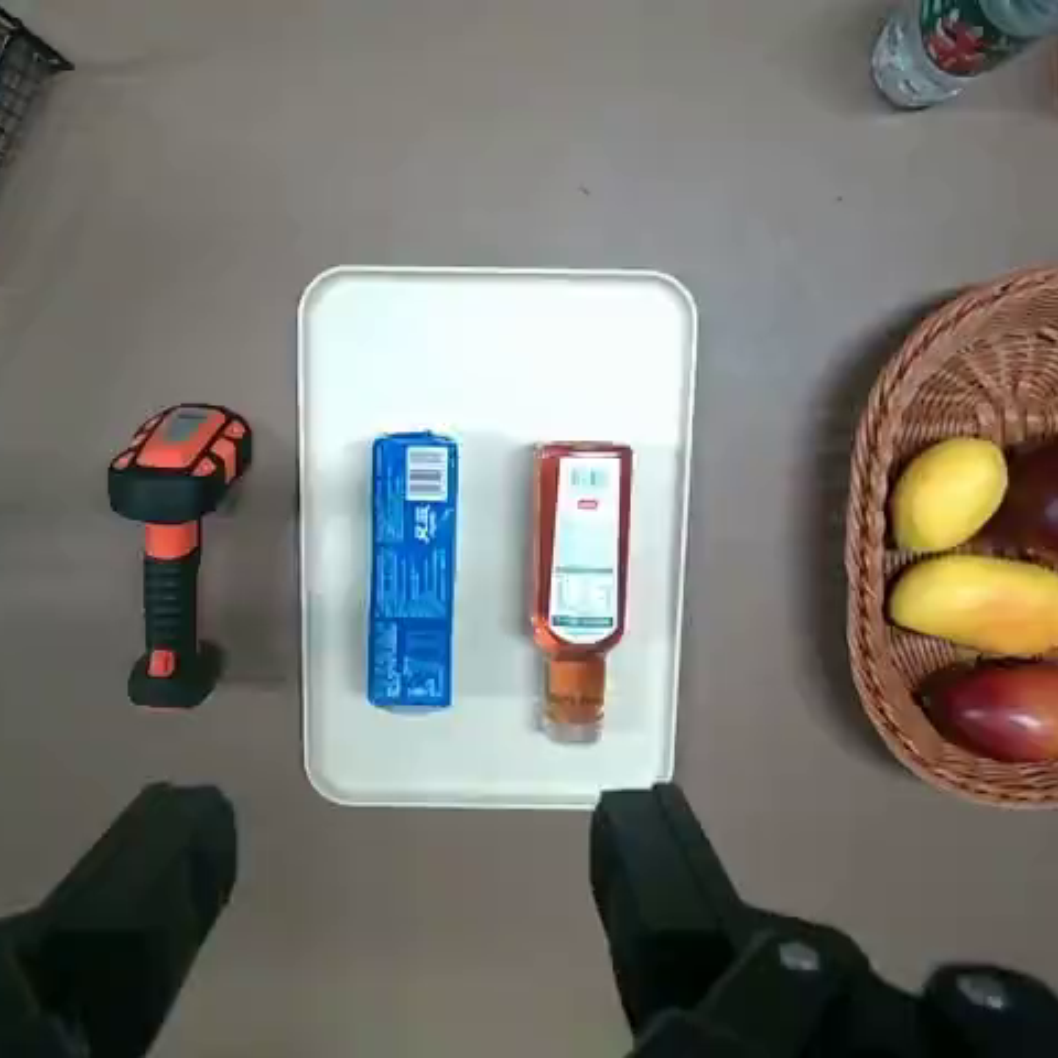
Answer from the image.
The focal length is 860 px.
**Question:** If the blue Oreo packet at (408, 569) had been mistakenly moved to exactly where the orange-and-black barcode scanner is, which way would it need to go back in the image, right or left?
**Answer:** right

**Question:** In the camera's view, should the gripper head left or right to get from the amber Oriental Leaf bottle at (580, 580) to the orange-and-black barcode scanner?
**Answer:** left

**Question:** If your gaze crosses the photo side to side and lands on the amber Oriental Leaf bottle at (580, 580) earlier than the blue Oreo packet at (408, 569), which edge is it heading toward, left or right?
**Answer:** left

